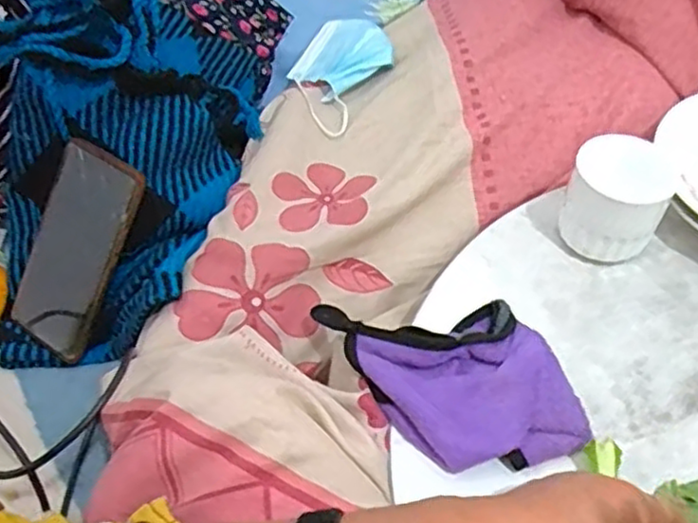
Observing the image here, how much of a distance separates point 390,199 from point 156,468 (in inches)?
10.08

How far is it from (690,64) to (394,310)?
0.321 metres

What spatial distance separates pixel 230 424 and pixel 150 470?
0.052m

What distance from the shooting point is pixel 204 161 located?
1.797ft

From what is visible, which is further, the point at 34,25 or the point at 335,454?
the point at 34,25

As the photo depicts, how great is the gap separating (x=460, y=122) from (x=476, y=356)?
216 millimetres

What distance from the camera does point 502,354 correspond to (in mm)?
433

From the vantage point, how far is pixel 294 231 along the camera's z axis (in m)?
0.514

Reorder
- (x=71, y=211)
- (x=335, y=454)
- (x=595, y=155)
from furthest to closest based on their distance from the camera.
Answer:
(x=71, y=211) > (x=595, y=155) > (x=335, y=454)

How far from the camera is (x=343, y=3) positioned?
689mm

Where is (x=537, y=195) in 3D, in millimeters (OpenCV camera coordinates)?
(148, -52, 551)

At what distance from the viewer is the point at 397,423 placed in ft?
1.354

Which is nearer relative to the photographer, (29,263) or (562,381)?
(562,381)

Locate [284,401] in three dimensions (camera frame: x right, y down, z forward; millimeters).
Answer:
(-37, 80, 394)

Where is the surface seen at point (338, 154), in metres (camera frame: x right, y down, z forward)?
(-0.009, -0.086, 0.561)

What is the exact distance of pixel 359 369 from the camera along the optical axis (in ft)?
1.407

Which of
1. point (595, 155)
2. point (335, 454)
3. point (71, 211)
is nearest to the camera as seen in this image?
point (335, 454)

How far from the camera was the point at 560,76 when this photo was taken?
58.4cm

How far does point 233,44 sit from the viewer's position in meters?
0.604

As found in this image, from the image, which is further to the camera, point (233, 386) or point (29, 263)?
point (29, 263)

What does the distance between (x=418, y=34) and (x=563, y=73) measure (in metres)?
0.140

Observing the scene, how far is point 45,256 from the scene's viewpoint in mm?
543

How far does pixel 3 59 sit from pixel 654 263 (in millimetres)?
510
